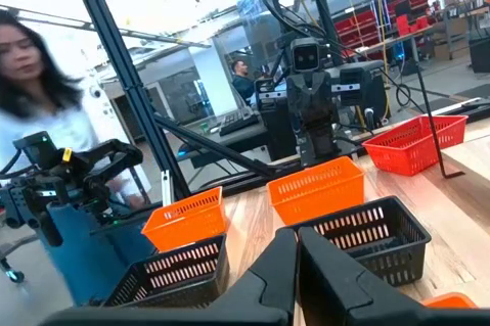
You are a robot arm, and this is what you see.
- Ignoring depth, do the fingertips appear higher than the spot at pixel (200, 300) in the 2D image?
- yes
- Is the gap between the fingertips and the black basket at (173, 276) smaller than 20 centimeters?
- no
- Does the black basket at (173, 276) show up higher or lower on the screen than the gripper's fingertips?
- lower
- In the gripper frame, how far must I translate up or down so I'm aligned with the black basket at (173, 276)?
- 24.5 centimeters down
